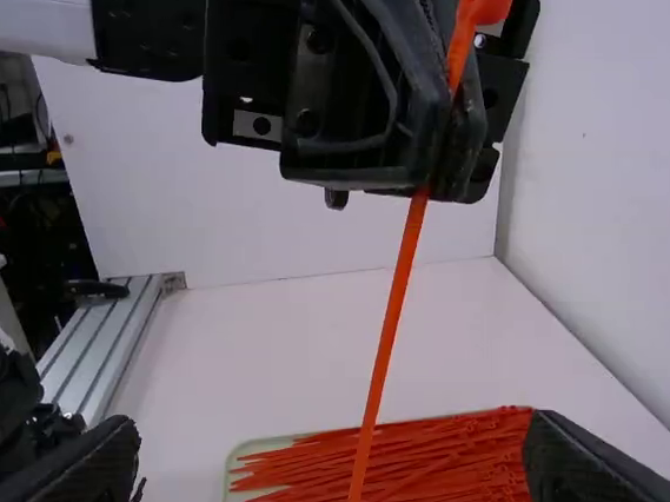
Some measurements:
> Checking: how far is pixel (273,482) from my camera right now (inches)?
That's 18.6 in.
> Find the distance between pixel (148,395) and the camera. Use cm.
Around 60.8 cm.
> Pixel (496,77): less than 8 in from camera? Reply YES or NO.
YES
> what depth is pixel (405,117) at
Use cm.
Roughly 9.0 cm.
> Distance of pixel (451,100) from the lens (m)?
I'd estimate 0.082 m.
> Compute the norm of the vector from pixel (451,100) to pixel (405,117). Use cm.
About 1.1 cm, straight-line.
